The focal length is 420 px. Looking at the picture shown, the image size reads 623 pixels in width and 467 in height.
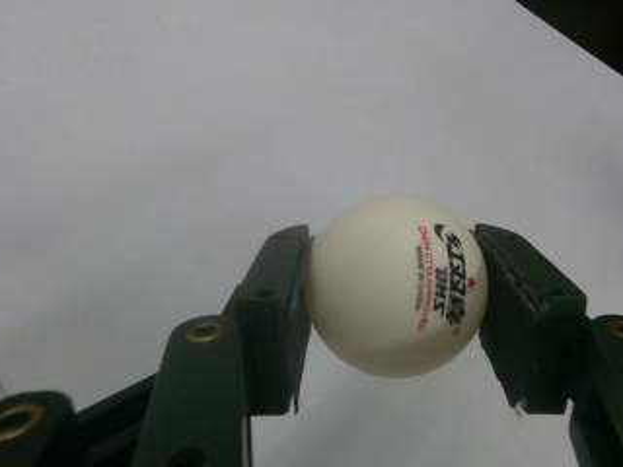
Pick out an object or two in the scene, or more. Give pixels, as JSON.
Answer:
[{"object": "ball", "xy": [396, 285]}]

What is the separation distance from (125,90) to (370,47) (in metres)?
0.193

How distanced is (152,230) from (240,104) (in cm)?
10.6

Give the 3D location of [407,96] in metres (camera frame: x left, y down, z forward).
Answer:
(-0.074, -0.105, 0.318)

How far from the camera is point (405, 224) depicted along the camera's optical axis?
0.070 metres

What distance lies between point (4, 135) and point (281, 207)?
13.9 centimetres

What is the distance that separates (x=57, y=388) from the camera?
0.163 metres

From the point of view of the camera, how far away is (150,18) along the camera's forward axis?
0.983 ft

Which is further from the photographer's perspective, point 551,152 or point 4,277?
point 551,152

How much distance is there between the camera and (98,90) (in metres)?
0.251

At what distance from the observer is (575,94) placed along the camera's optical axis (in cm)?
38.3

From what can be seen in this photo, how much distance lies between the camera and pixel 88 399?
162 millimetres

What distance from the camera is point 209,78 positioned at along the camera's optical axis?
278mm

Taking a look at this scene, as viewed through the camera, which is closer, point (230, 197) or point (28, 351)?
point (28, 351)

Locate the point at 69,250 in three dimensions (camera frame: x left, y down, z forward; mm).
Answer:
(105, 7, 194)

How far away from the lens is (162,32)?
0.966ft

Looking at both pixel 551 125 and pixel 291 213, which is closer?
pixel 291 213

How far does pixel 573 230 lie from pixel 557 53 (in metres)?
0.253
